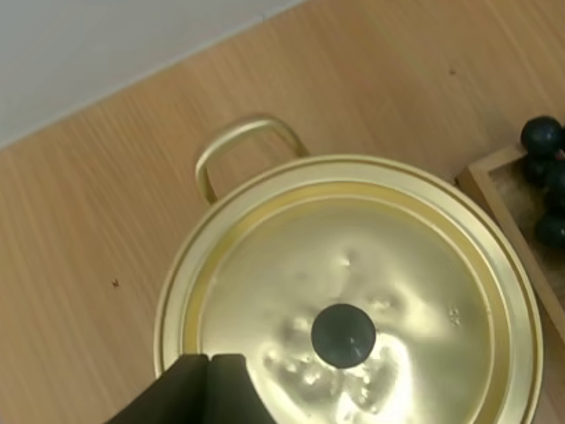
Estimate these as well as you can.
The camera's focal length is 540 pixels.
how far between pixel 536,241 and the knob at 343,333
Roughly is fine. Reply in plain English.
About 15 cm apart.
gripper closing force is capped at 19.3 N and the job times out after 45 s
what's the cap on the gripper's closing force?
19.3 N
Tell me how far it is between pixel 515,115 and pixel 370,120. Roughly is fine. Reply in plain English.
Roughly 9 cm in a straight line.
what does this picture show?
it's a view from above of a gold-coloured lidded pot on a wooden surface, with part of a wooden tray beside it.
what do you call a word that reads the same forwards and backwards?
it's called a palindrome.
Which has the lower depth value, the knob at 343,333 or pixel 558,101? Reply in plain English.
the knob at 343,333
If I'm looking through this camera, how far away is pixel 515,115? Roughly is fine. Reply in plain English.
33 cm.
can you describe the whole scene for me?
a shiny gold-coloured pot with a lid and a dark round knob sits on a light wood surface. a wooden tray holding dark round things is at the right edge, and a plain pale grey area fills the top left corner. part of a black gripper shows at the bottom.
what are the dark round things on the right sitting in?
they're in a wooden tray.
